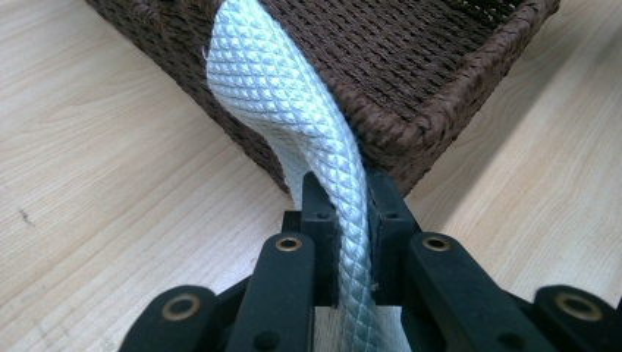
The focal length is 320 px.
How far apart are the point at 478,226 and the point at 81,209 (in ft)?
0.83

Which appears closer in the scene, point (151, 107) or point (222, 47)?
point (222, 47)

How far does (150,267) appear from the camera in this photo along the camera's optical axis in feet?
0.61

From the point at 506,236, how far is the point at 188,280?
198mm

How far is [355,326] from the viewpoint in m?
0.08

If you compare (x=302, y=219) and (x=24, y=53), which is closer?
(x=302, y=219)

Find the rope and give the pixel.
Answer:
[279, 81]

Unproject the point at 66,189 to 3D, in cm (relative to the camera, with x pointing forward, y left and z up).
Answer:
(20.6, 16.0, -0.9)

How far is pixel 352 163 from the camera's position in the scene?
8.5cm

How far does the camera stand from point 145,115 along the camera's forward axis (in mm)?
237

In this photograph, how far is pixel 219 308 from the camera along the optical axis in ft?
0.20

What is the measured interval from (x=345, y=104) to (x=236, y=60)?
0.110ft

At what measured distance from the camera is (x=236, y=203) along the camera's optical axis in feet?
0.68

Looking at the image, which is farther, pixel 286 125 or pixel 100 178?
pixel 100 178

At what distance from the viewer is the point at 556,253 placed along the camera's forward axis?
0.20 meters

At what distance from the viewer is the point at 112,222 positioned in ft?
0.65

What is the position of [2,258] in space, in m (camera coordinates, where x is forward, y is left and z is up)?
(0.185, 0.180, -0.048)
